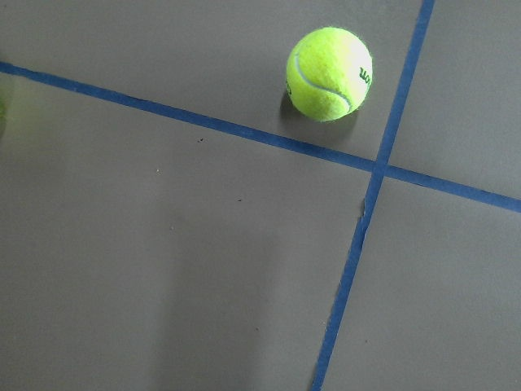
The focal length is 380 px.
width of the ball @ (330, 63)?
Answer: 2.5 in
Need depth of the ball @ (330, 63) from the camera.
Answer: 10.4 in
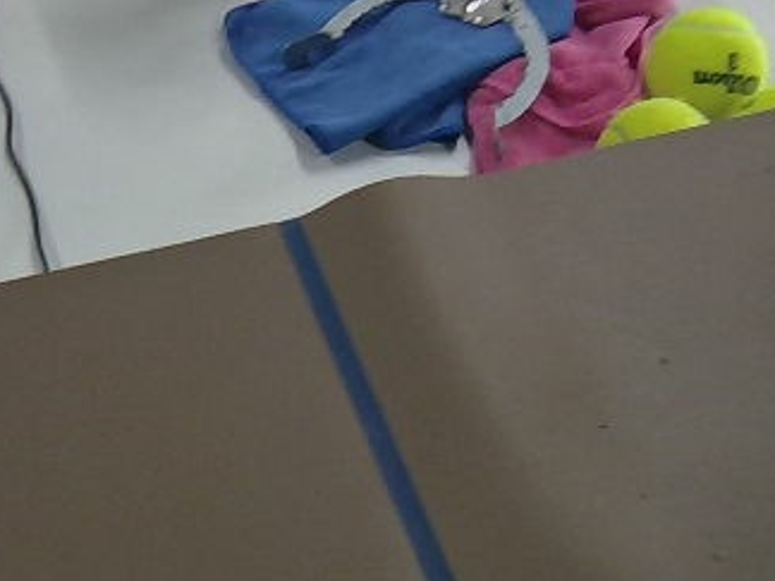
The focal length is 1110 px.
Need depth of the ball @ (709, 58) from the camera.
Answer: 23.7 in
